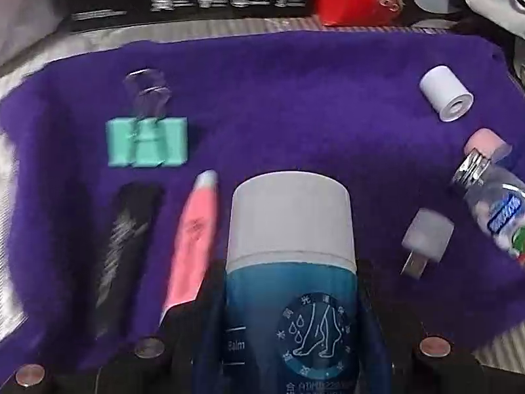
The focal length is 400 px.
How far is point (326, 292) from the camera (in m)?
0.09
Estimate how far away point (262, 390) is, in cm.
8.2
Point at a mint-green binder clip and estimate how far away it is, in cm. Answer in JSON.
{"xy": [147, 143], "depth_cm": 21.0}
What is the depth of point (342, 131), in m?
0.26
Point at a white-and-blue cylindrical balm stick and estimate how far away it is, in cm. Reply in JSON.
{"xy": [289, 304], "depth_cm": 9.0}
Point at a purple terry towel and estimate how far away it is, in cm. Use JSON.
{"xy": [283, 81], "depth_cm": 26.5}
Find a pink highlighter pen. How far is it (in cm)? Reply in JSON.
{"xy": [191, 245], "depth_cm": 18.2}
